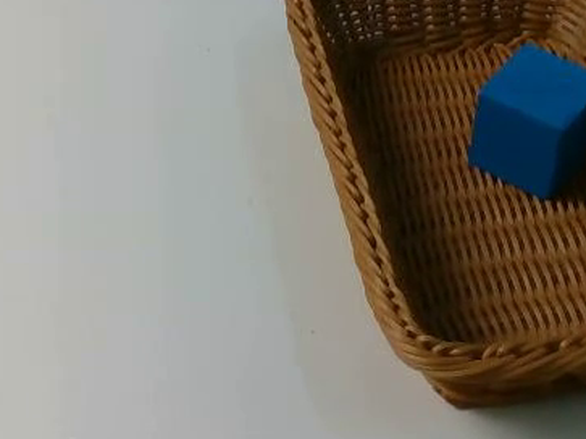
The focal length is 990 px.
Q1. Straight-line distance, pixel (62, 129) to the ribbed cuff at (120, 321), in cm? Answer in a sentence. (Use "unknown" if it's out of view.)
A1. unknown

Q2. Work out how far the basket at (330, 147) is from the camera's viewpoint. Measure in cm. Answer in a sentence. (Use "unknown" if it's out of view.)
A2. Its depth is about 47.9 cm.

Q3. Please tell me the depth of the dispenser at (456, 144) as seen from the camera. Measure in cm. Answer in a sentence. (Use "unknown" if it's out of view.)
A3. unknown

Q4. How far off is the blue cube at (538, 118) from pixel (483, 426), in cm? Tell me briefly. (Use "unknown" if it's out of view.)
A4. ~15.3 cm

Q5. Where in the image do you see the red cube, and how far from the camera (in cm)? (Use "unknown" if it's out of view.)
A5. unknown

Q6. Looking at this photo, what's the depth of pixel (200, 271), in cm? Answer in a sentence.
A6. It's roughly 51.0 cm from the lens.

Q7. From the camera's point of view, is pixel (556, 65) or pixel (259, 7) farther away? Answer in a sentence.
A7. The farther one is pixel (259, 7).

